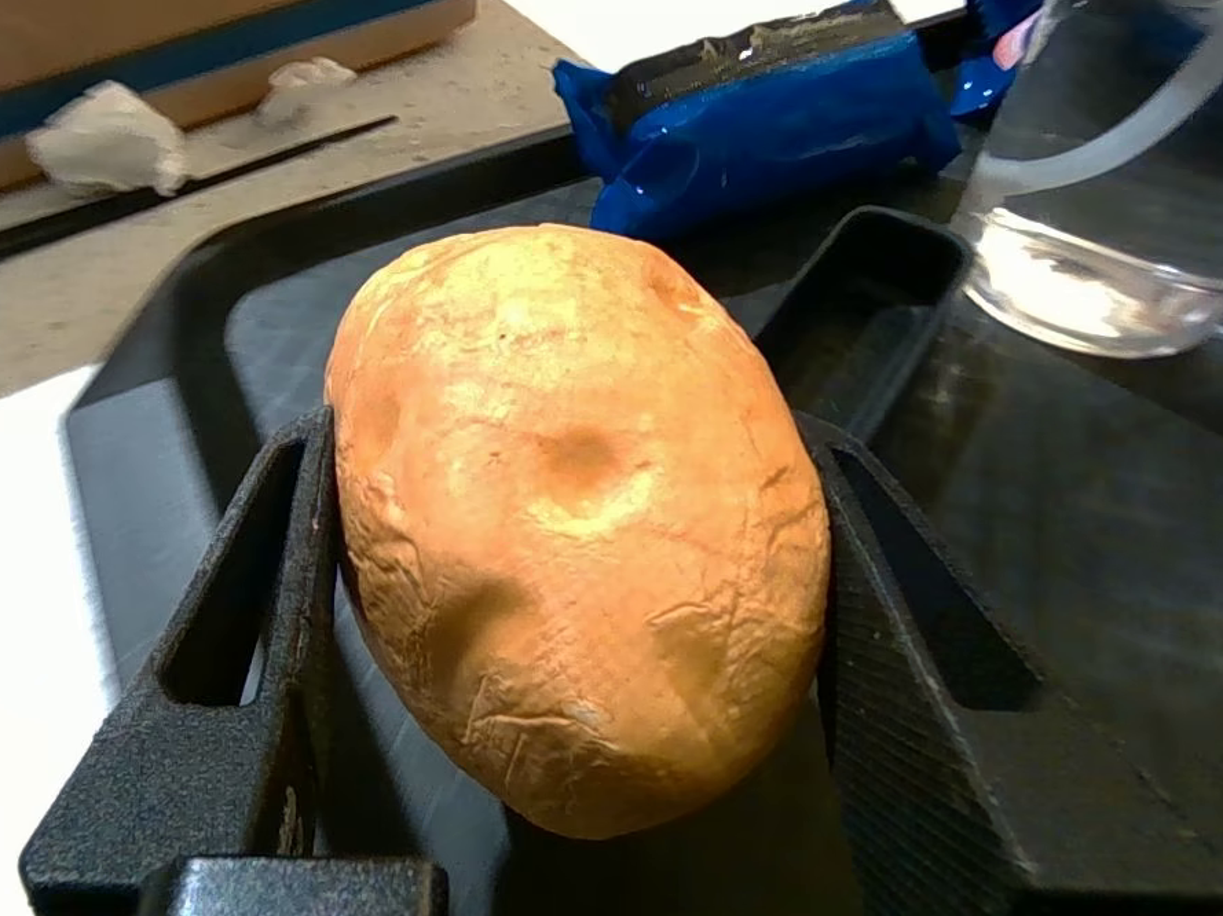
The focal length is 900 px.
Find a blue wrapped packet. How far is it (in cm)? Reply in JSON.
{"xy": [765, 123], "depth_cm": 22.4}
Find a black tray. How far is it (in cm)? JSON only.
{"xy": [1121, 521], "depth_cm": 18.7}
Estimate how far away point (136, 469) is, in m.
0.175
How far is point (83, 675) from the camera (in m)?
0.183
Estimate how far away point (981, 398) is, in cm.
20.8
